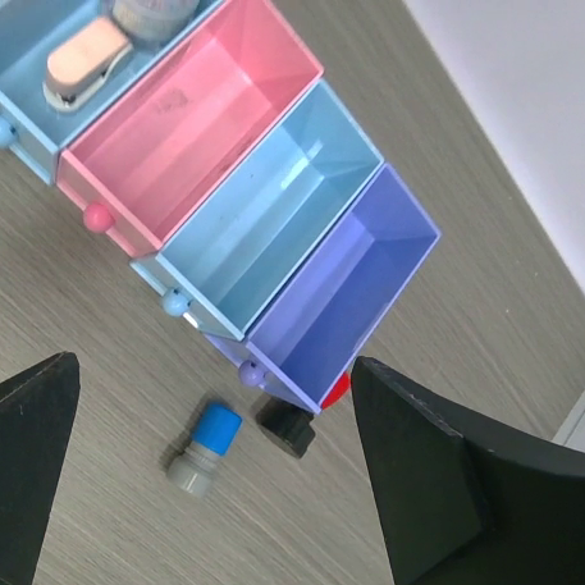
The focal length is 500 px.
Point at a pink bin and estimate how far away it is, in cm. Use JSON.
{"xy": [159, 152], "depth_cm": 36.0}
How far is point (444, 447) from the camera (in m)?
0.087
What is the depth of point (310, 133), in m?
0.380
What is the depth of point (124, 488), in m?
0.362
